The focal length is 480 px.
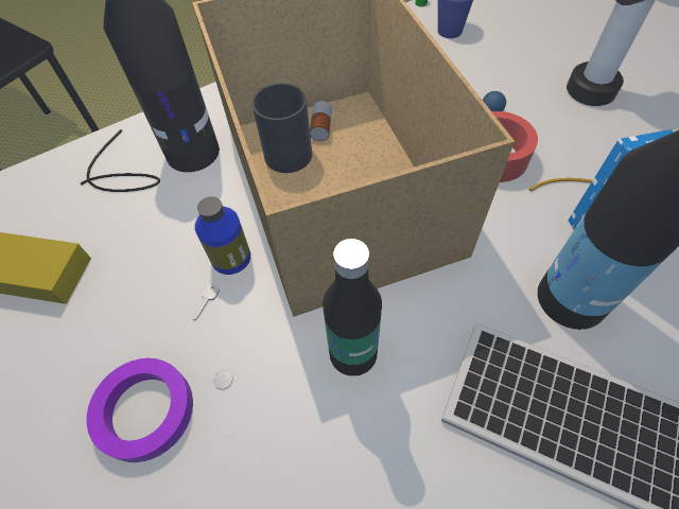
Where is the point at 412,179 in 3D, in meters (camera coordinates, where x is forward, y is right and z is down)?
(0.476, 0.072, -0.074)

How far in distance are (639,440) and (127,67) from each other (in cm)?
74.7

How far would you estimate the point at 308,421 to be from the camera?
1.824 ft

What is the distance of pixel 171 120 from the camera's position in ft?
2.232

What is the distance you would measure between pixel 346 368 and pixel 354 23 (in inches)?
20.54

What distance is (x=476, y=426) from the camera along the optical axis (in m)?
0.534

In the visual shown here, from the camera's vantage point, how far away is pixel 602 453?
512 mm

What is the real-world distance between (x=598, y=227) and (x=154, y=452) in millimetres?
524

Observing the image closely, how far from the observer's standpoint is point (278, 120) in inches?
26.30

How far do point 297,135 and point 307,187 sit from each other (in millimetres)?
82

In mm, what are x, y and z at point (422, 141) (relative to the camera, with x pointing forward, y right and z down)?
(694, 121, -164)

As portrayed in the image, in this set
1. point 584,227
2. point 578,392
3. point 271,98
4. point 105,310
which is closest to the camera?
point 584,227

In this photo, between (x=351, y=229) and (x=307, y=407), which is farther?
(x=307, y=407)

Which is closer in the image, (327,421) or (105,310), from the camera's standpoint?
(327,421)

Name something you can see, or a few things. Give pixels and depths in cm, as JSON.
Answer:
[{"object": "ball", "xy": [494, 101], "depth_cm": 78.7}, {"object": "key", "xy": [207, 297], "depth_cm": 64.4}, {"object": "bottle", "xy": [222, 237], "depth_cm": 59.6}]

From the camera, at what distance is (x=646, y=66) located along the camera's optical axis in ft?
2.873

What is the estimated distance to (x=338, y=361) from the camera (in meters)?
0.553

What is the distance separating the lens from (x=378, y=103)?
82.9 cm
